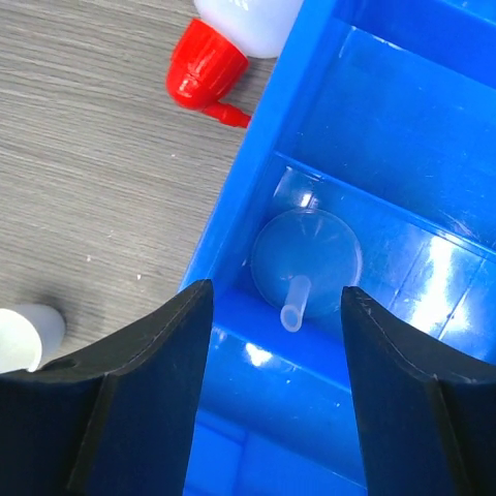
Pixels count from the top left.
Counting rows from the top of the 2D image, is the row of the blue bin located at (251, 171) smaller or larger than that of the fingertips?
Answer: Smaller.
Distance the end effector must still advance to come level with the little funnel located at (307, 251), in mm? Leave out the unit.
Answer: 67
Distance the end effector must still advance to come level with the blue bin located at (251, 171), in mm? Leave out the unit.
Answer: 37
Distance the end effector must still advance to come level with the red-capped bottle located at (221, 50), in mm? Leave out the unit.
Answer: 110
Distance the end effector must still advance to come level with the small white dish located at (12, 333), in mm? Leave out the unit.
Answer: 32
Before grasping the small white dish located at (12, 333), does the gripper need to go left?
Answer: Yes.
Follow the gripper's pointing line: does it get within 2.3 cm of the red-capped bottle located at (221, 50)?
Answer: No.
